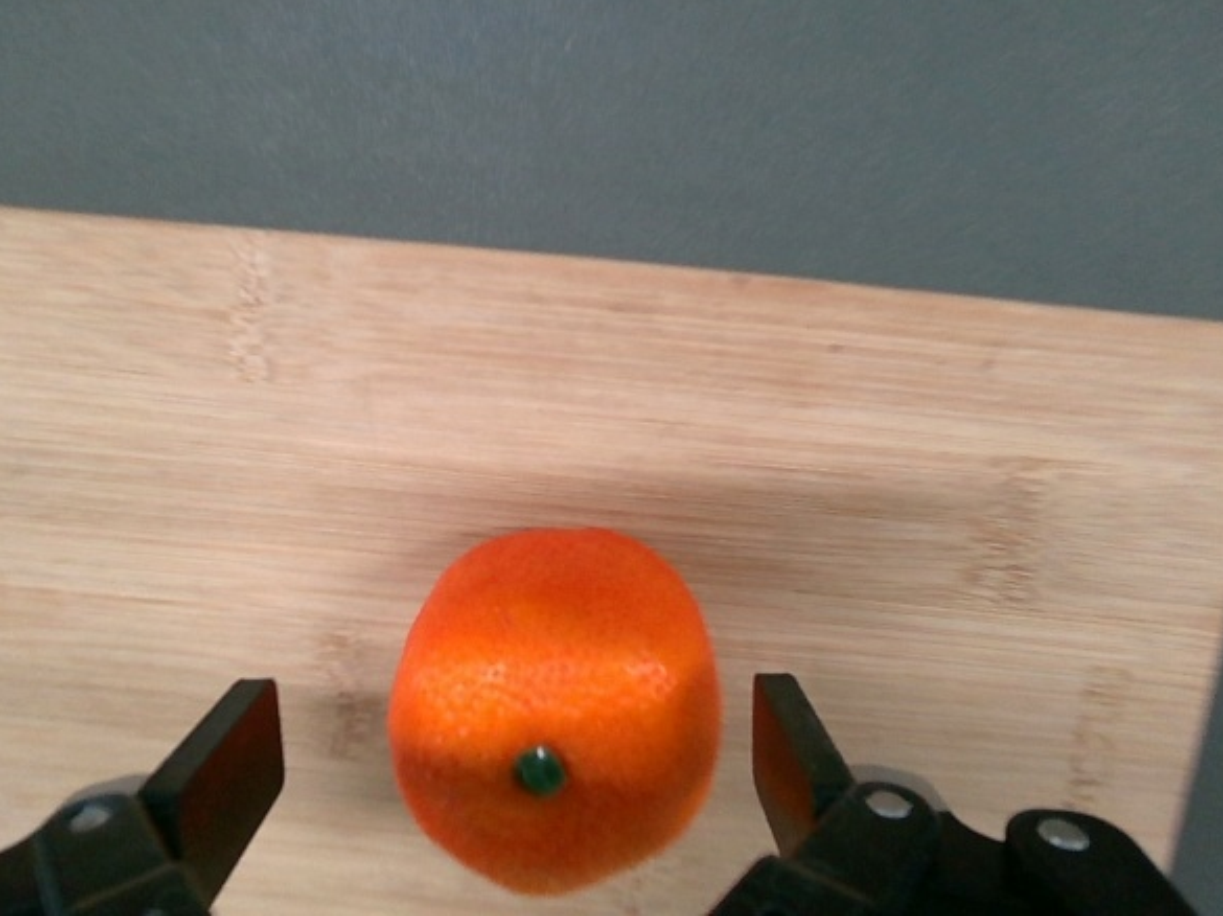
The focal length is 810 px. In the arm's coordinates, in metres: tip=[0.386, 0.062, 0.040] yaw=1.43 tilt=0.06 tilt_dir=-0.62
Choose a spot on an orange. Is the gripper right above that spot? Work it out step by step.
Orange: pixel (557, 707)
Spot straight below the gripper: (520, 729)
Gap right in the image ≈ 0.009 m
Gap up in the image ≈ 0.016 m
Image right, in the arm's axes = (cos(yaw), sin(yaw)) = (cos(1.43), sin(1.43)) = (0.140, 0.990)
Image up, in the arm's axes = (-sin(yaw), cos(yaw)) = (-0.990, 0.140)
Move = gap right × image right + gap up × image up = 0.009 × (0.140, 0.990) + 0.016 × (-0.990, 0.140) = (-0.015, 0.011) m
New position = tip + move = (0.386, 0.062) + (-0.015, 0.011) = (0.371, 0.073) m
Length of the move = √((-0.015)² + 0.011²) = 0.019 m
Lined up (within 0.02 m)? 0.019 < 0.02, so yes
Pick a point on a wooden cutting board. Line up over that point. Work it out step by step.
Wooden cutting board: pixel (199, 454)
Spot straight below the gripper: (520, 729)
Gap right in the image ≈ -0.079 m
Gap up in the image ≈ 0.051 m
Image right, in the arm's axes = (cos(yaw), sin(yaw)) = (cos(1.43), sin(1.43)) = (0.140, 0.990)
Image up, in the arm's axes = (-sin(yaw), cos(yaw)) = (-0.990, 0.140)
Move = gap right × image right + gap up × image up = -0.079 × (0.140, 0.990) + 0.051 × (-0.990, 0.140) = (-0.062, -0.071) m
New position = tip + move = (0.386, 0.062) + (-0.062, -0.071) = (0.324, -0.009) m
Length of the move = √((-0.062)² + (-0.071)²) = 0.094 m
Lined up already (within 0.02 m)? 0.094 ≥ 0.02, so no
